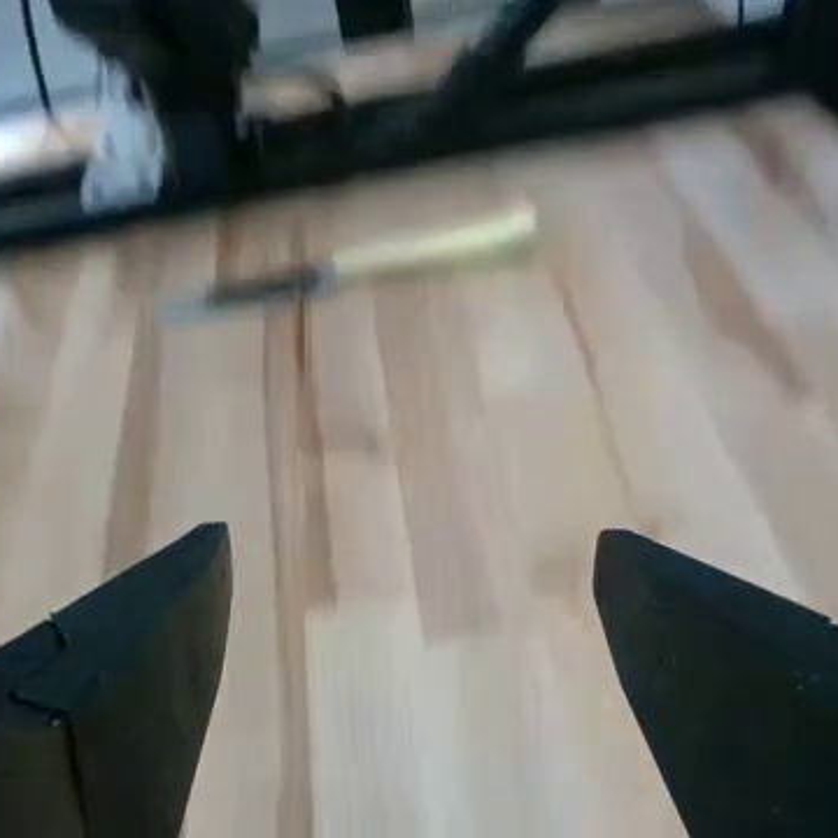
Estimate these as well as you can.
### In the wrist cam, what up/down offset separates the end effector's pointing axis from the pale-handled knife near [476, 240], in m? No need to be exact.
up 0.01

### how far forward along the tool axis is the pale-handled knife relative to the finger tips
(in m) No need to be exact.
0.31

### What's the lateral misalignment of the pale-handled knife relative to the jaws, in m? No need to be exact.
right 0.06

